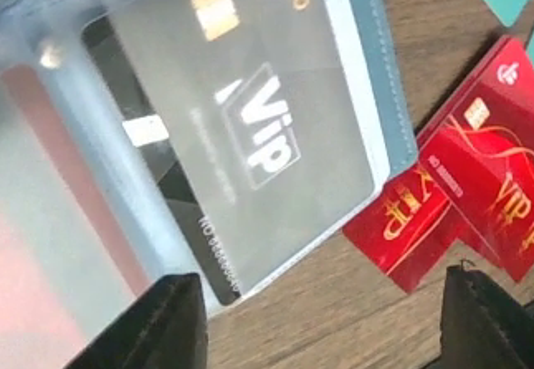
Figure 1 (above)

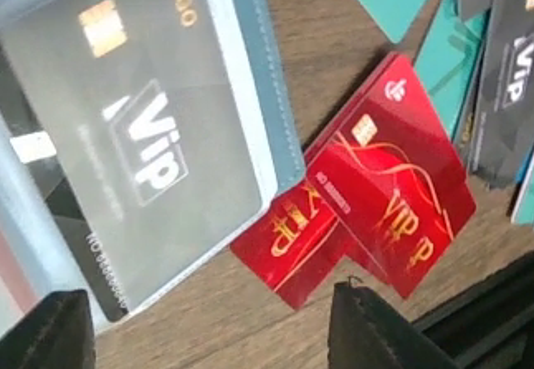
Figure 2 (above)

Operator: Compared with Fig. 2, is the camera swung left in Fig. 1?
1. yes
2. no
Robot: 1
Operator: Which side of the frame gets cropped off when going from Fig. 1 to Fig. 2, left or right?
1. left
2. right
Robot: 1
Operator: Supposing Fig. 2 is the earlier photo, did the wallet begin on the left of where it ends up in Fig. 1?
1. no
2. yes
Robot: 2
